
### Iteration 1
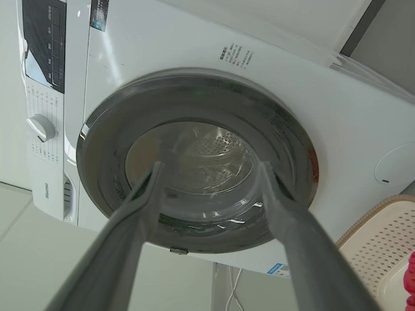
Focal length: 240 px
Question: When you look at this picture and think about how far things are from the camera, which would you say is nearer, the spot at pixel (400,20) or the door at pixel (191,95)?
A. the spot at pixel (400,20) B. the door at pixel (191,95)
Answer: B

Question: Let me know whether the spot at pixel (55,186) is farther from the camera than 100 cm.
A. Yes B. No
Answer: B


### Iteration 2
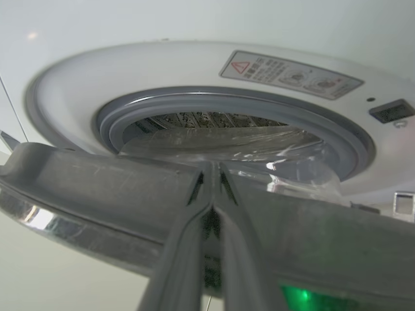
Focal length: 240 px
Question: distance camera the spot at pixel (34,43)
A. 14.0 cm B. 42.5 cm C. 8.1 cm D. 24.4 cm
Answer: A

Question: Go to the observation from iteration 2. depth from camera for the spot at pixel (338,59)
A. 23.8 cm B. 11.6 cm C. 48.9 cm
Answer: B


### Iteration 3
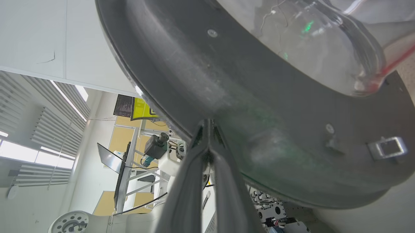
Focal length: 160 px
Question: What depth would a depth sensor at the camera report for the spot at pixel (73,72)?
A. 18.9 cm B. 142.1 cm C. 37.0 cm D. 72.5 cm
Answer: D


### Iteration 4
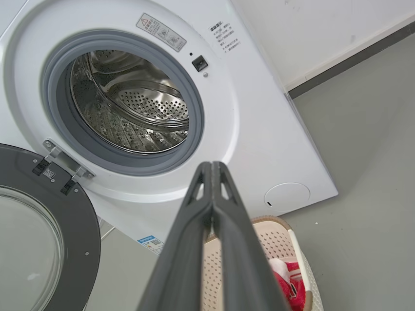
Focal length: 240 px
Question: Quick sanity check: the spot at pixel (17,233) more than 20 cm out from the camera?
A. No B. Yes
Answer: B

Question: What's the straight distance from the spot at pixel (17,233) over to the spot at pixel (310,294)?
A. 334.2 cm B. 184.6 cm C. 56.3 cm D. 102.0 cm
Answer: C

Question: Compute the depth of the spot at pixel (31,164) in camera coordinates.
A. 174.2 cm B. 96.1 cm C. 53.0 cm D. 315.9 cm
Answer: C

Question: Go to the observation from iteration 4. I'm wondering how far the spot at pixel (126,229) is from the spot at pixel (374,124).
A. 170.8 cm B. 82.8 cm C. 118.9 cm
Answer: B

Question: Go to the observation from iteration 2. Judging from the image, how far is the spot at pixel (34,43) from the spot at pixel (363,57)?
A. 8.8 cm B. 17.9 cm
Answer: B

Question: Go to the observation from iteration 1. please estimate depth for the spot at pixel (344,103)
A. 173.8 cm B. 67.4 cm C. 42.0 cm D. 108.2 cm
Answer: C

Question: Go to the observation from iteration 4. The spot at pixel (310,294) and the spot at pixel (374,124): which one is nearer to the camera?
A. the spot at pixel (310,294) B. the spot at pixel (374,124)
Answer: A

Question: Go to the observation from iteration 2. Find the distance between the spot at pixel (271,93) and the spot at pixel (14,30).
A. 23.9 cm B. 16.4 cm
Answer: B

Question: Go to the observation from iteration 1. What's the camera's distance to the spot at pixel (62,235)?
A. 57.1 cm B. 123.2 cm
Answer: B

